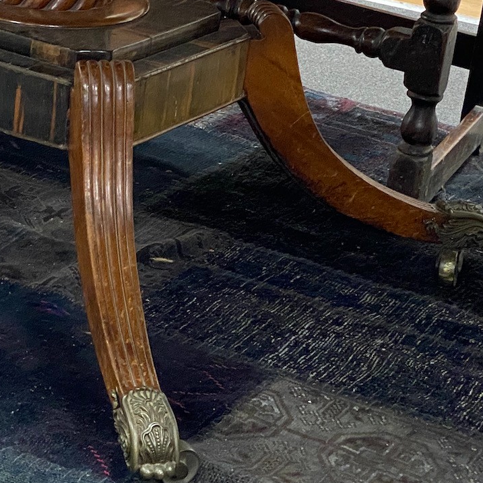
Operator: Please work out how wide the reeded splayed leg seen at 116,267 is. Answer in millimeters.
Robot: ~54 mm
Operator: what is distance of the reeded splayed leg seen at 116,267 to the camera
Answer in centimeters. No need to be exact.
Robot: ~236 cm
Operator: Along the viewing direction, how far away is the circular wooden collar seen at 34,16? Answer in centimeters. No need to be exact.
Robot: ~251 cm
